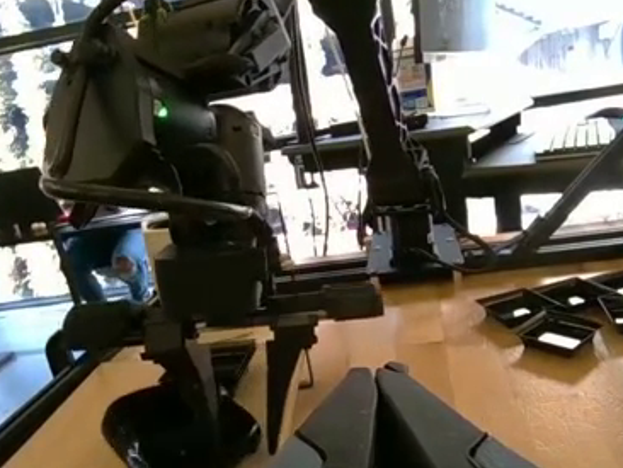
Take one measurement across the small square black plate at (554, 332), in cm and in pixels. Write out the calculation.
Real span ≈ 5.8 cm
Edges: (527, 324), (589, 341)
Apparent span = √((589 − 527)² + (341 − 324)²) = 64 px
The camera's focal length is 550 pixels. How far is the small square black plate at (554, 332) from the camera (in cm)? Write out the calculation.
Depth = focal length × real span / apparent span = 550 × 5.8 / 64 = 49.8 cm
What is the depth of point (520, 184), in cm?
109.1
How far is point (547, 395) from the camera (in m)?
0.44
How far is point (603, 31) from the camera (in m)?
2.95
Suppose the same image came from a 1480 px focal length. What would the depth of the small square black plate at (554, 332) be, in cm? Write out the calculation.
Depth = focal length × real span / apparent span = 1480 × 5.8 / 64 = 134.1 cm
